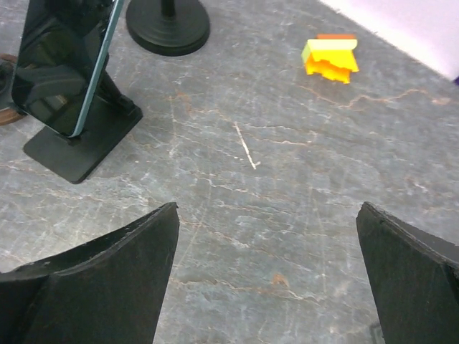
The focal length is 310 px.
How far off is the yellow-and-orange block from whoever took this picture?
44.2 centimetres.
Find the distance between the black stand located at (168, 23) and the yellow-and-orange block located at (328, 57).
22.6 centimetres.
Would the yellow-and-orange block go between two walls 5 centimetres apart? Yes or no?
No.
Give the depth of the black stand located at (168, 23) relative to the camera.
41.6 centimetres.
